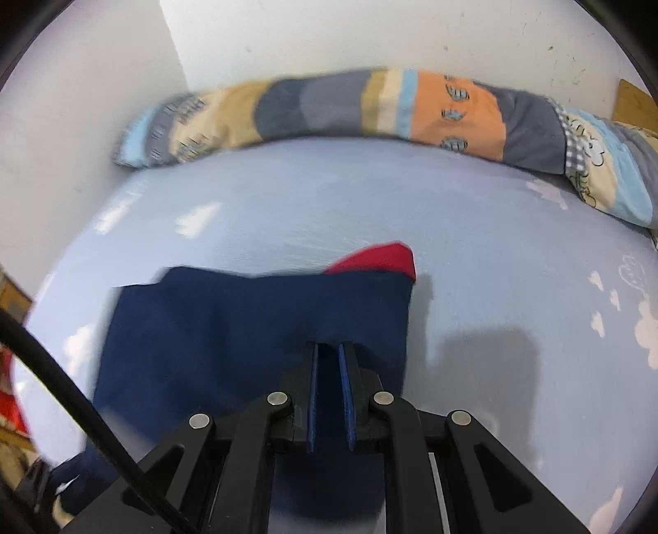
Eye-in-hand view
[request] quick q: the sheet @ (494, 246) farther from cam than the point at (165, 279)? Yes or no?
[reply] Yes
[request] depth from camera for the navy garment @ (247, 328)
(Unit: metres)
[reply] Around 0.156m
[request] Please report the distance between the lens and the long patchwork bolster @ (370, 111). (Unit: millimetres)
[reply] Around 368mm
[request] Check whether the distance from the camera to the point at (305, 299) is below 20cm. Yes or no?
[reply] Yes
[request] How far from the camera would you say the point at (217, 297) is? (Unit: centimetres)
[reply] Around 16.9cm
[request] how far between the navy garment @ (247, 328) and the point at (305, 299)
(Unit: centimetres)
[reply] Around 4.2cm
